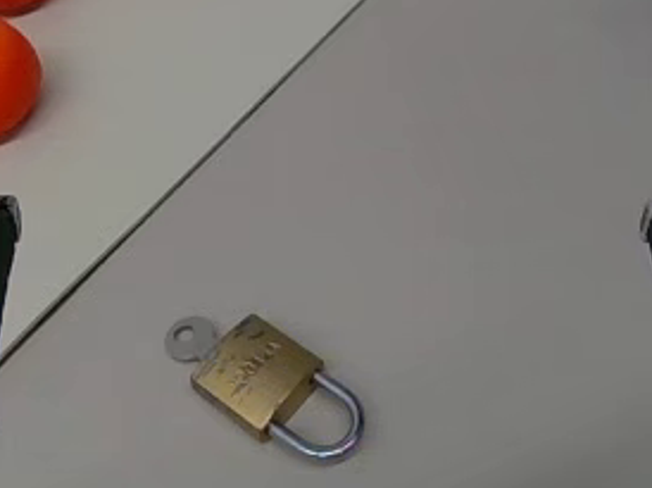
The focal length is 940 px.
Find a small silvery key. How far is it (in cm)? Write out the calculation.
Pixel: (258, 372)
Opposite edges: (239, 420), (296, 344)
Apparent size = sqrt((296 - 239)**2 + (420 - 344)**2) = 95 px
Real size ~ 2.3 cm
Depth = focal length * real size / apparent size = 940 * 2.3 / 95 = 22.8 cm
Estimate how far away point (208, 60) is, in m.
0.31
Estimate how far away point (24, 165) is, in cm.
28.1
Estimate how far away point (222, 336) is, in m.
0.23
